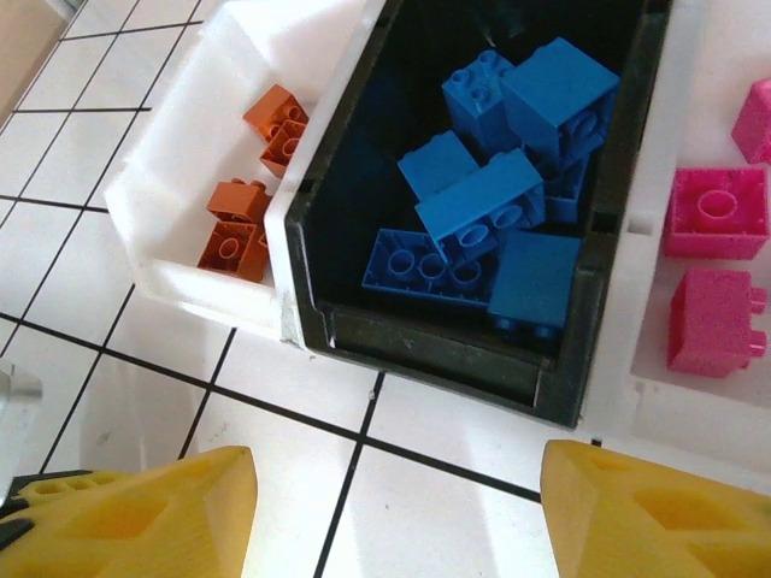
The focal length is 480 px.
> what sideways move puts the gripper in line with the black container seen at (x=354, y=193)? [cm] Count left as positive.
+1.6
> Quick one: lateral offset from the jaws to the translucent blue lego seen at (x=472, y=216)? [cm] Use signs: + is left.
-3.2
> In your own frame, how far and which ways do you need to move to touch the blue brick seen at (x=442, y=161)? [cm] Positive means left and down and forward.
(-2.5, -2.7, +16.5)
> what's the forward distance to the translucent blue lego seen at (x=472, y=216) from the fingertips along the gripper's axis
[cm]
11.1
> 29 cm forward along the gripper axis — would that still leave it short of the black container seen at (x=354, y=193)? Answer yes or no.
No.
